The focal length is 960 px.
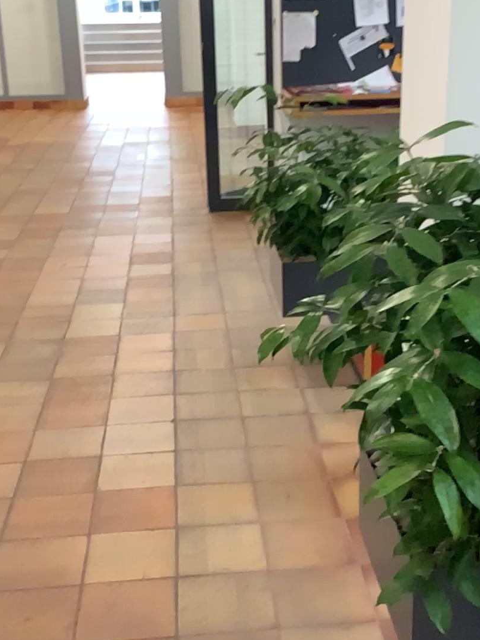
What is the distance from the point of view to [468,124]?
2284 mm

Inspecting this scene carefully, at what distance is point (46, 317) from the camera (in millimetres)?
4647

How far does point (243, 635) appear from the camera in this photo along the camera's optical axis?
235 centimetres

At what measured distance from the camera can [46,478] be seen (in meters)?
3.13

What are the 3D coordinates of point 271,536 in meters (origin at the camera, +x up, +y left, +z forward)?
(-0.62, -0.09, 2.77)

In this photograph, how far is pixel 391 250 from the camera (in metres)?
1.66

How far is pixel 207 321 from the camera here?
4.47m

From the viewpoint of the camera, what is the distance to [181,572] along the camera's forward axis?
8.58 feet

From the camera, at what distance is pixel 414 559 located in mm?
1646

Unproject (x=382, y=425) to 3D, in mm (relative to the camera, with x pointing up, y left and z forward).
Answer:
(-165, -225, 1502)

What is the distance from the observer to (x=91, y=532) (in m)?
2.82

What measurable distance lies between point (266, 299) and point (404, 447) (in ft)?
9.55

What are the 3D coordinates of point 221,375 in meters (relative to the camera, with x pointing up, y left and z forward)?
(-0.22, 0.07, 3.89)
